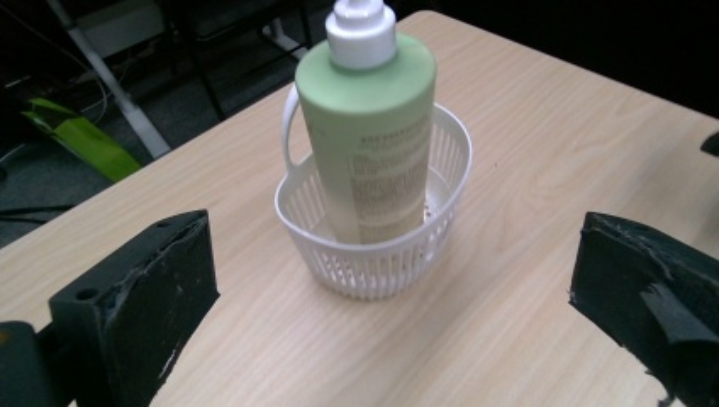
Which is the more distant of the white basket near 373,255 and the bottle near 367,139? The white basket, by depth.
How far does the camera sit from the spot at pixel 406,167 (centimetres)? Approximately 22.1 centimetres.
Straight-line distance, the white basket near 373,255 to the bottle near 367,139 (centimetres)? My estimate is 8.5 centimetres.
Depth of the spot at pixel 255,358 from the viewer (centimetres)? Roughly 29.7 centimetres from the viewpoint.
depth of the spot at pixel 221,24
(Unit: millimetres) Approximately 1105 millimetres.
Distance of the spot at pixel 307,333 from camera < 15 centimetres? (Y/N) N
